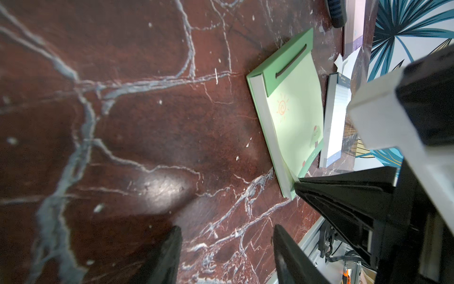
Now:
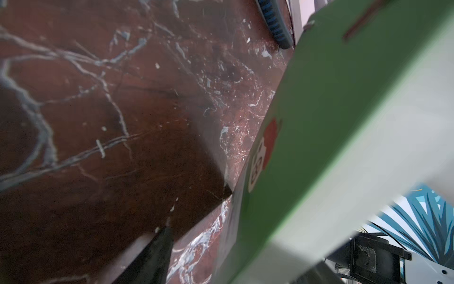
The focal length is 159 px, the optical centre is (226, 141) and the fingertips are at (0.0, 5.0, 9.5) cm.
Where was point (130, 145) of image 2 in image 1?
[231, 80]
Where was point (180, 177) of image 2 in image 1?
[254, 120]
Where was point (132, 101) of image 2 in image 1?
[236, 44]
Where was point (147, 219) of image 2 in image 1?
[233, 147]
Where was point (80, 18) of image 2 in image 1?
out of view
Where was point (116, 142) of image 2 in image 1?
[224, 74]
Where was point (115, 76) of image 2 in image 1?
[230, 19]
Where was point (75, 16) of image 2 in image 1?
out of view
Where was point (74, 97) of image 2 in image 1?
[207, 28]
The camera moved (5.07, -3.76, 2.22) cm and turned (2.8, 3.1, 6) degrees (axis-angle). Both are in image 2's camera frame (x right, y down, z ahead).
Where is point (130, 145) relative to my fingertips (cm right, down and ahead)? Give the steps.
Match in image 1: (231, 80)
Lens distortion: small
With the camera's turn undone = (231, 80) rotated by (-2.8, -3.1, -6) degrees = (217, 89)
Parallax in x = 217 - 130 = 87 px
Pixels from centre = 217 - 226 = -9 px
Depth = (focal length · move right - pixels from centre · move ahead) / parallax = (159 · 5.07 - (-9) · 2.22) / 87 = (806.13 - (-19.98)) / 87 = 826.11 / 87 = 9.5 cm
Right of the camera = (x - centre x) · depth / focal length = (130 - 226) · 9.5 / 159 = -5.7 cm
Down from the camera = (y - centre y) · depth / focal length = (145 - 141) · 9.5 / 159 = 0.2 cm
Offset = (right, down, depth) - fingertips = (-5.7, 0.2, 9.5) - (0.0, 5.0, 9.5) = (-5.7, -4.8, 0.0) cm
Between the fingers? no
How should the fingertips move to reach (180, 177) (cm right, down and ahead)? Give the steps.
Match in image 1: (254, 120)
Lens distortion: small
With the camera's turn undone = (254, 120) rotated by (-2.8, -3.1, -6) degrees = (243, 126)
Parallax in x = 243 - 180 = 63 px
Pixels from centre = 243 - 226 = 17 px
Depth = (focal length · move right - pixels from centre · move ahead) / parallax = (159 · 5.07 - 17 · 2.22) / 63 = (806.13 - 37.74) / 63 = 768.39 / 63 = 12.2 cm
Right of the camera ≈ -3.5 cm
Down from the camera ≈ 2.6 cm
Offset = (right, down, depth) - fingertips = (-3.5, 2.6, 12.2) - (0.0, 5.0, 9.5) = (-3.5, -2.4, 2.7) cm
Between the fingers? no
